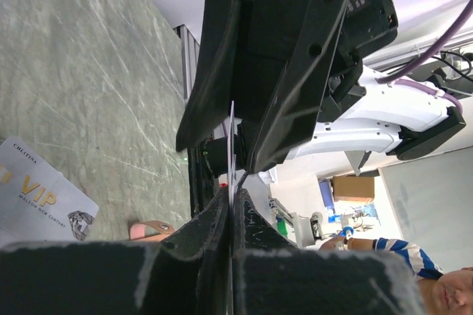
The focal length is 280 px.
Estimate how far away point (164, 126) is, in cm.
40.2
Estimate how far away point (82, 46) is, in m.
0.28
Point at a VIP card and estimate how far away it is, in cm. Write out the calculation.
Pixel: (23, 196)
Endpoints: (7, 231), (57, 170)
Size in pixels = sqrt((57 - 7)**2 + (231 - 170)**2) = 79 px
Real size ~ 5.3 cm
Depth = focal length * real size / size in pixels = 280 * 5.3 / 79 = 18.8 cm
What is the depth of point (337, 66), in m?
0.30
